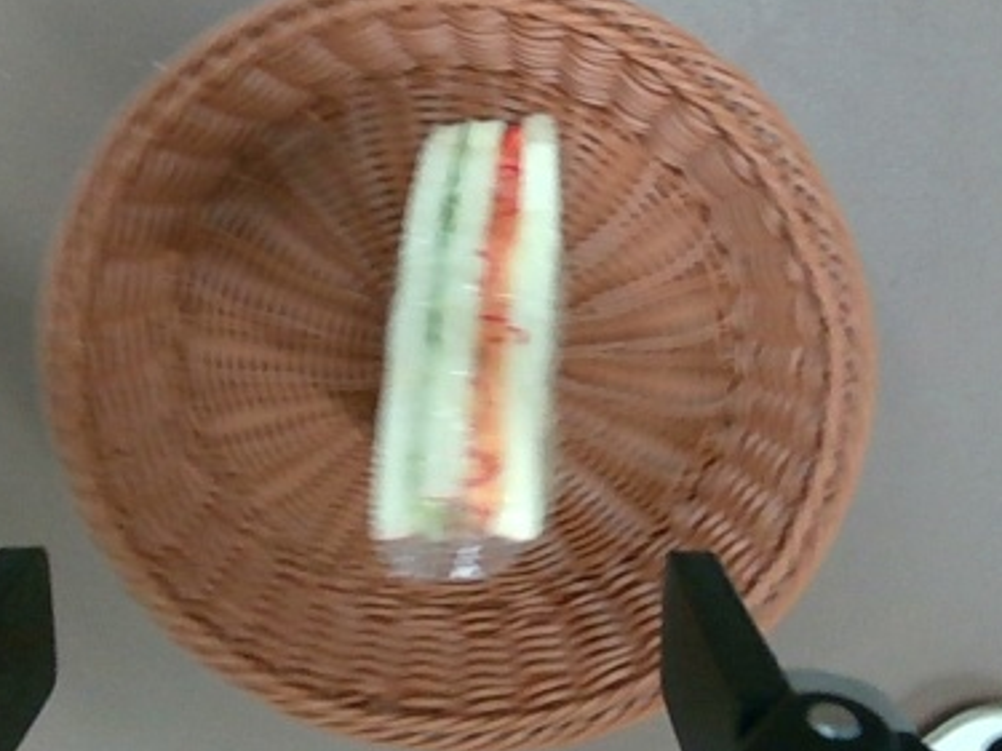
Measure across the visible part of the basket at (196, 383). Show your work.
Physical size ≈ 28.7 cm
Opposite edges: (134, 588), (782, 120)
Size in pixels = √((782 - 134)² + (588 - 120)²) = 799 px
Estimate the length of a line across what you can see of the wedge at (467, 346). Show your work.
Physical size ≈ 5.3 cm
Opposite edges: (385, 343), (556, 351)
Size in pixels = √((556 - 385)² + (351 - 343)²) = 171 px
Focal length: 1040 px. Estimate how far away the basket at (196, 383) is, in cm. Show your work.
Depth = focal length × physical size / size in pixels = 1040 × 28.7 / 799 = 37.4 cm
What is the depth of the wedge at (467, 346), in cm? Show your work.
Depth = focal length × physical size / size in pixels = 1040 × 5.3 / 171 = 32.2 cm
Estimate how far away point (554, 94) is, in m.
0.382
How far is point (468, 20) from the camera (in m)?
0.348
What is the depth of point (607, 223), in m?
0.385
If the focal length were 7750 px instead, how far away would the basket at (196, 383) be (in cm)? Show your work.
Depth = focal length × physical size / size in pixels = 7750 × 28.7 / 799 = 278.4 cm
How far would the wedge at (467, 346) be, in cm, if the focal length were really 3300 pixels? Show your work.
Depth = focal length × physical size / size in pixels = 3300 × 5.3 / 171 = 102.3 cm
